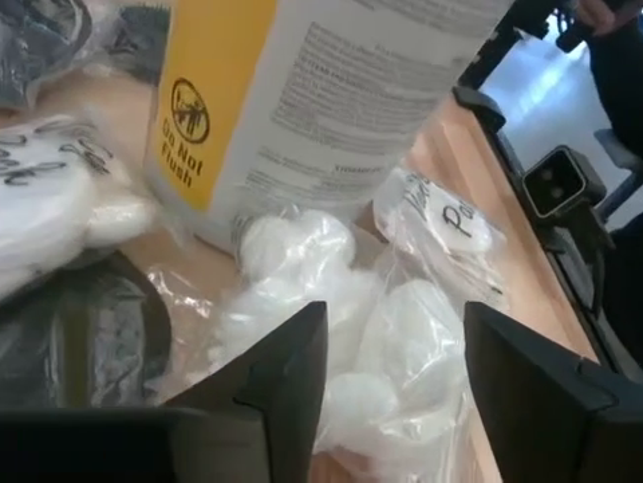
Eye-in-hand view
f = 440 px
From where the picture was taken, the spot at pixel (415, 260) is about 21.6 cm away.
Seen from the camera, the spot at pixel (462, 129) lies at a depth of 37.4 cm.
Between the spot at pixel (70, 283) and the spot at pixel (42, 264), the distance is 1.7 cm.
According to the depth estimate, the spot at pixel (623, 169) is 73.7 cm from the camera.
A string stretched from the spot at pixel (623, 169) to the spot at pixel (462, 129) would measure 56.0 cm.
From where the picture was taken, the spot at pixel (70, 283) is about 15.2 cm away.
